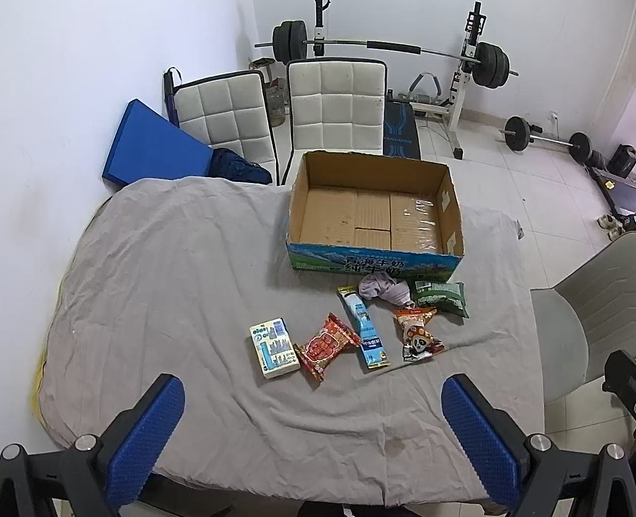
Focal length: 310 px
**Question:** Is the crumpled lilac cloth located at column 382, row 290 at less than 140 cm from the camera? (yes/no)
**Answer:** Yes

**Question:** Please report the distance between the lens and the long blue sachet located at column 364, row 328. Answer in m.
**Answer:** ~0.556 m

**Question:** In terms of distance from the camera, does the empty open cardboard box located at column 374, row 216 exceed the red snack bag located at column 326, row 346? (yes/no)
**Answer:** Yes

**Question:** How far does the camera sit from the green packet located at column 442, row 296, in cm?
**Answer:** ~56.0 cm

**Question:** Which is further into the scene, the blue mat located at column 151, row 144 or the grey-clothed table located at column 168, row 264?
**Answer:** The blue mat

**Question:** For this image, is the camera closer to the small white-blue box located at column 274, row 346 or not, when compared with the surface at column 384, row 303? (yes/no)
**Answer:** Yes

